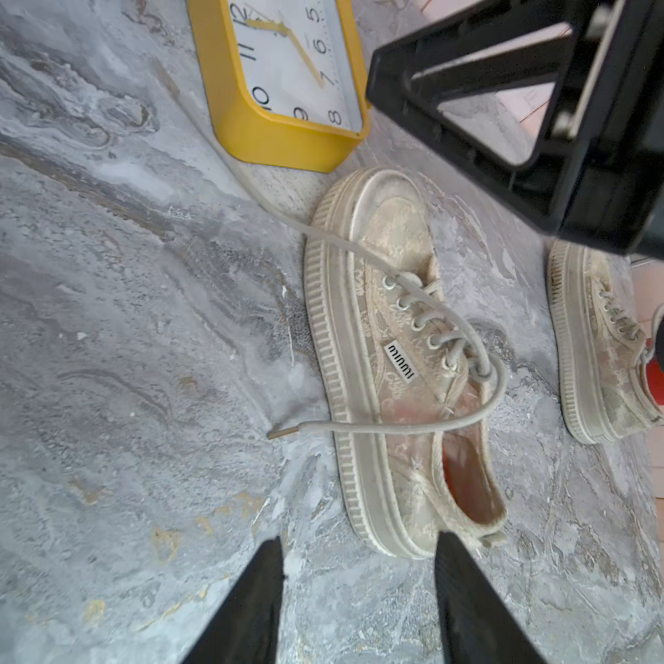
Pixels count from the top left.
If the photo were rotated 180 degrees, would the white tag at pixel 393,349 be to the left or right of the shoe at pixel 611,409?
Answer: right
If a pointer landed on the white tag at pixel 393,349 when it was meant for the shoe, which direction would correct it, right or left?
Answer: right
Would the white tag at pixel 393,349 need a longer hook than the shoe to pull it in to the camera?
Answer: no
